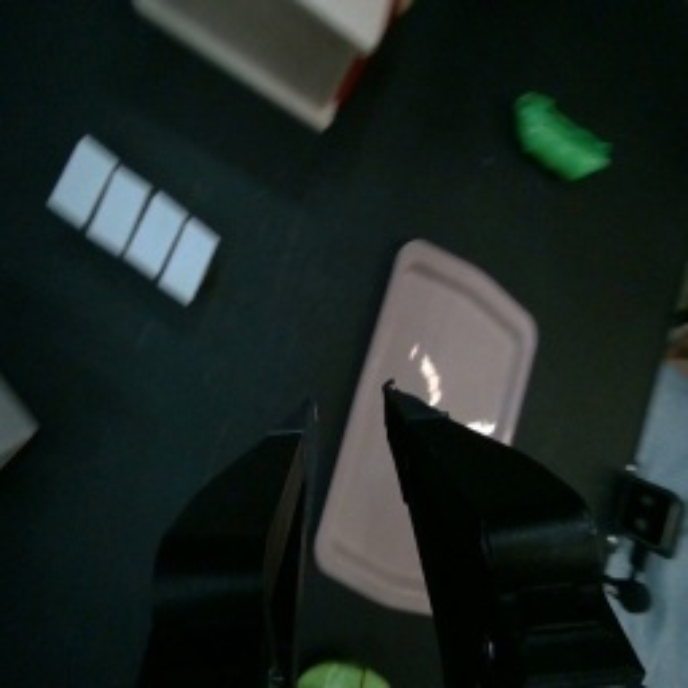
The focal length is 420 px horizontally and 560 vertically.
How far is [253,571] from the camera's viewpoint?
0.228 ft

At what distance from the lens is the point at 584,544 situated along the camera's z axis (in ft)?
0.237

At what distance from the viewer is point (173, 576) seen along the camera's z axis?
0.227 ft

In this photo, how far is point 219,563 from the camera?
0.070 m

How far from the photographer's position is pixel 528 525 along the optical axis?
0.239 ft
